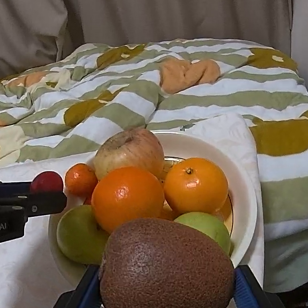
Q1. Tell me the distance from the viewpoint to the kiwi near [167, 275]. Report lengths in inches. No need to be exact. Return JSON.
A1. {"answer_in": 3}

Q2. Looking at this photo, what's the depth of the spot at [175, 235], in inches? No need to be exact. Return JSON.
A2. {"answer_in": 4}

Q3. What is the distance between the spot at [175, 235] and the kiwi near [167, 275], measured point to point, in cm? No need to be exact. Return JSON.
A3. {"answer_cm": 2}

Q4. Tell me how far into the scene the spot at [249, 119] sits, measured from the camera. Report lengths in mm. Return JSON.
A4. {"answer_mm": 555}

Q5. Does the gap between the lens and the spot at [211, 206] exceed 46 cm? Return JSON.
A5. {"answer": false}

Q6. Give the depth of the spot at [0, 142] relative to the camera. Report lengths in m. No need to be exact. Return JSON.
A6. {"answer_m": 0.76}

